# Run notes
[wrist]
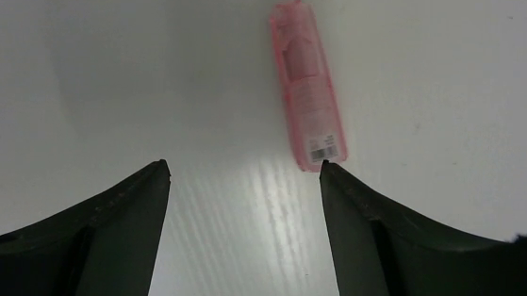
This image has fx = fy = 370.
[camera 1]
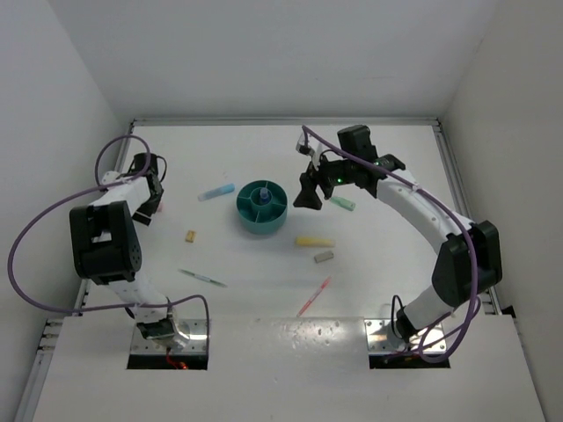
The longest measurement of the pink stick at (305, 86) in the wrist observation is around 7.9 cm.
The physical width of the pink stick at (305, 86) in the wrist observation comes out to 2.5 cm.
